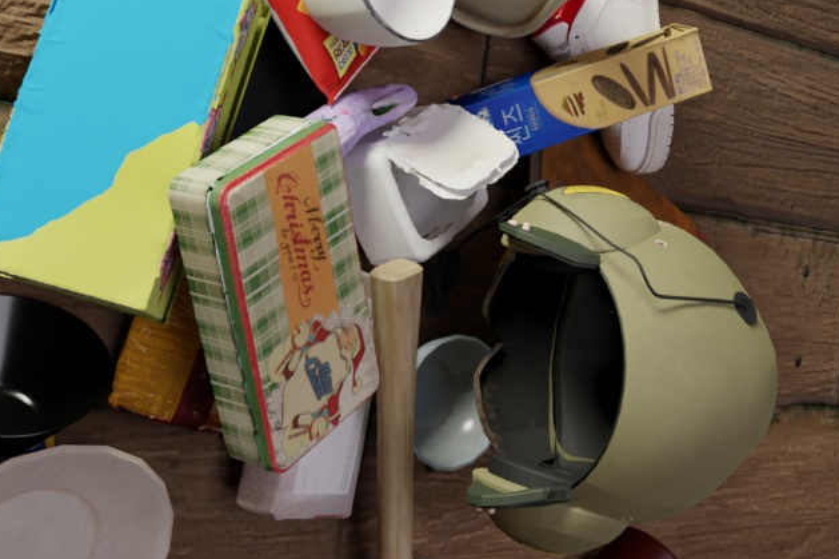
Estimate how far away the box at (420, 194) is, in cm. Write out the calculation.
Endpoints: (363, 255), (492, 125)
Physical span: about 13.6 cm
Span in pixels = sqrt((492 - 363)^2 + (255 - 125)^2) = 183 px
Focal length: about 1220 px
Depth = focal length * physical span / span in pixels = 1220 * 13.6 / 183 = 90.7 cm
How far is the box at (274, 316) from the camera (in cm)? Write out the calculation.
Endpoints: (243, 134), (306, 453)
Physical span: about 20.4 cm
Span in pixels = sqrt((306 - 243)^2 + (453 - 134)^2) = 325 px
Depth = focal length * physical span / span in pixels = 1220 * 20.4 / 325 = 76.6 cm
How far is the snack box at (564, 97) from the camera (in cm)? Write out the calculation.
Endpoints: (466, 110), (699, 34)
Physical span: about 19.8 cm
Span in pixels = sqrt((699 - 466)^2 + (110 - 34)^2) = 245 px
Depth = focal length * physical span / span in pixels = 1220 * 19.8 / 245 = 98.6 cm
